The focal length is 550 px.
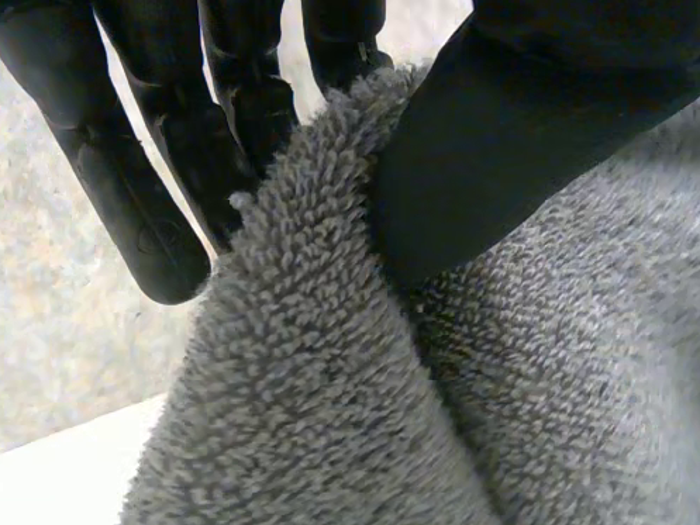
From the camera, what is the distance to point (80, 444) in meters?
0.545

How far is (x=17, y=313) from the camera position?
56.1cm

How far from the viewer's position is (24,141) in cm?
54.6

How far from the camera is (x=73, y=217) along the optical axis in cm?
57.1

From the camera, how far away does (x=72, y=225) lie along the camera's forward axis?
0.571 metres

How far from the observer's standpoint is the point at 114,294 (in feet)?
1.950

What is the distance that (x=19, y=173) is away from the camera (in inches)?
21.55

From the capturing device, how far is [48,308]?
0.571 metres

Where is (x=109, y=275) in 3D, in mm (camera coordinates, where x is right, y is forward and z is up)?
(-263, 590, -14)

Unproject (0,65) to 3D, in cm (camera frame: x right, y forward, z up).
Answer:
(-34.2, 53.1, 19.3)

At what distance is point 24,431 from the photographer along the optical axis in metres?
0.575

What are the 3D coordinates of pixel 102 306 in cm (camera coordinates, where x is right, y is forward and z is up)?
(-27.2, 59.1, -4.8)

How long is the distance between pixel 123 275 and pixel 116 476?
22.3 centimetres
